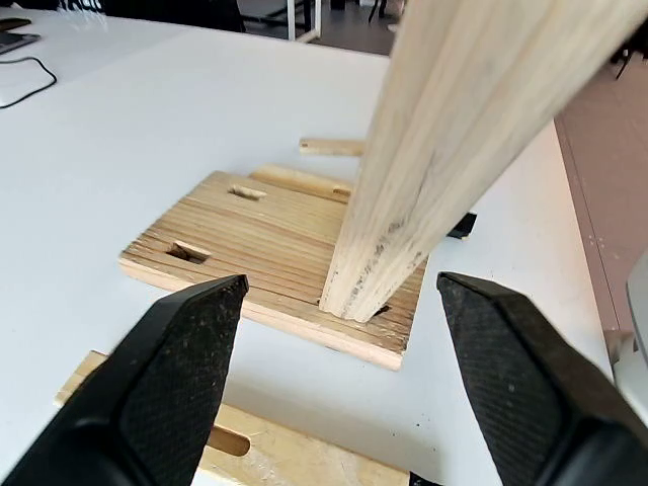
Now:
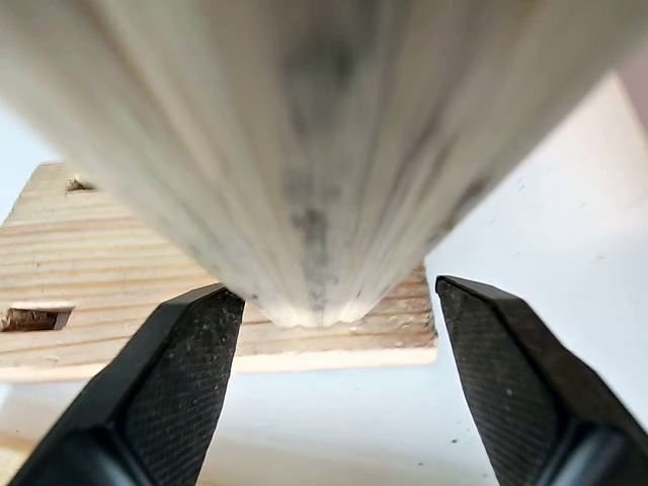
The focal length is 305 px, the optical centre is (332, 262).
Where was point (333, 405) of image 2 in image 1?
[342, 387]
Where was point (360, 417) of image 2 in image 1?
[359, 398]
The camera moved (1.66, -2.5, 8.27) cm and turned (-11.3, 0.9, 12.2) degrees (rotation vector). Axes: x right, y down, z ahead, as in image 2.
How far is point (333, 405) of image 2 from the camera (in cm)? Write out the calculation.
Match in image 1: (342, 387)
Lens distortion: small
Corrected for the turn = (342, 387) rotated by (11.3, -0.9, -12.2) degrees = (355, 317)
Parallax in y = 317 - 405 = -88 px
Pixels from centre = 317 - 262 = 55 px
Depth = (focal length * move down - pixels from centre * move ahead) / parallax = (305 * (-2.5) - 55 * 8.27) / (-88) = (-762.5 - 454.85) / (-88) = -1217.35 / (-88) = 13.8 cm
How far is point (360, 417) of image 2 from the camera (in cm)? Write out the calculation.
Match in image 1: (359, 398)
Lens distortion: small
Corrected for the turn = (359, 398) rotated by (11.3, -0.9, -12.2) degrees = (373, 324)
Parallax in y = 324 - 417 = -93 px
Pixels from centre = 324 - 262 = 62 px
Depth = (focal length * move down - pixels from centre * move ahead) / parallax = (305 * (-2.5) - 62 * 8.27) / (-93) = (-762.5 - 512.74) / (-93) = -1275.24 / (-93) = 13.7 cm
